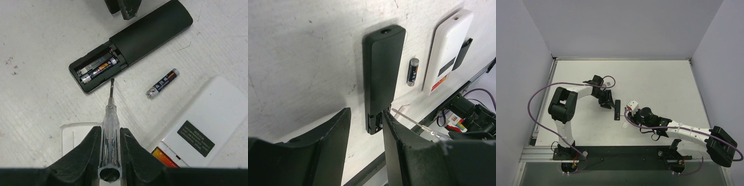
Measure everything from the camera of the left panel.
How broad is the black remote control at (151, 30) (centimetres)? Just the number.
3.8
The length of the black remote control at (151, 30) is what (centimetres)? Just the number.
15.0
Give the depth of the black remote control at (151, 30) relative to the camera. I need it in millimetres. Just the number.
240
